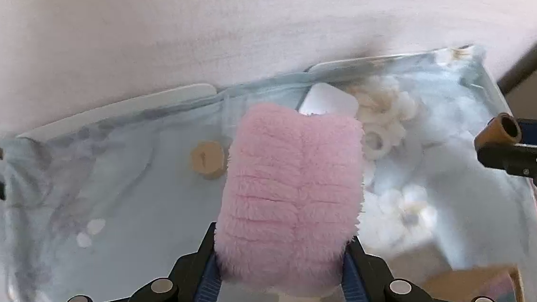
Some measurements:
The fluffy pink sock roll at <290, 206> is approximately 55 mm in width.
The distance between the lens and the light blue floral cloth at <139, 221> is 295 mm.
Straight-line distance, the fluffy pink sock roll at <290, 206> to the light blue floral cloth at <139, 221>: 246 mm.
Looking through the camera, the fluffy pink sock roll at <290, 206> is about 110 mm away.
